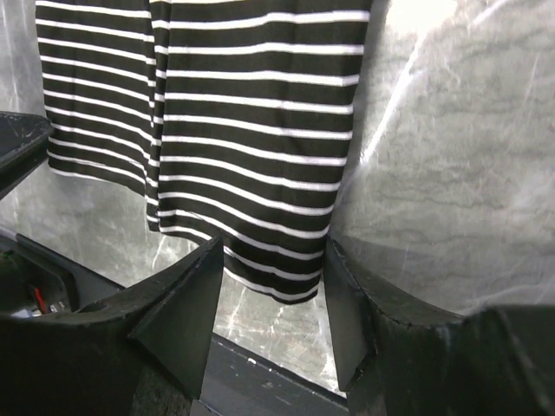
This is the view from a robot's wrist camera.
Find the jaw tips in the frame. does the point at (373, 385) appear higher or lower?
lower

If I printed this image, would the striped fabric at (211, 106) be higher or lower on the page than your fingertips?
higher

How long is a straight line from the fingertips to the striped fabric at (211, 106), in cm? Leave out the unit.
6.6

